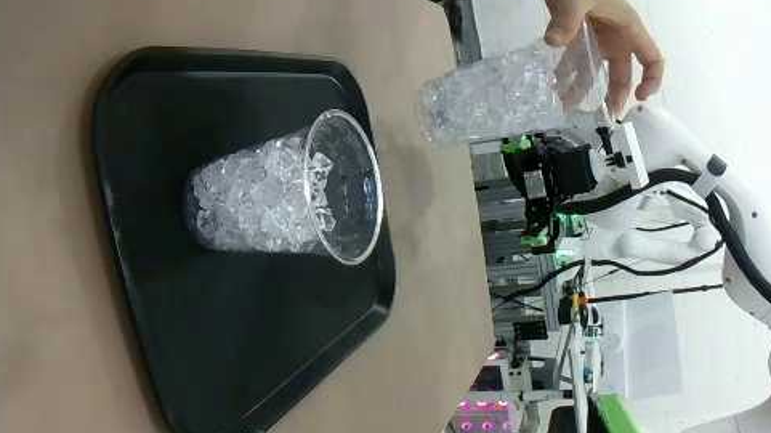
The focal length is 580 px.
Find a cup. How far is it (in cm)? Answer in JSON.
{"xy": [302, 191], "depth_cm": 32.0}
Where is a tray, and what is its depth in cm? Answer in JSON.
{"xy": [242, 331], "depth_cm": 40.2}
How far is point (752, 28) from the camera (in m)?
3.22
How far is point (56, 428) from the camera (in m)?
0.25
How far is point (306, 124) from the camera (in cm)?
50.0
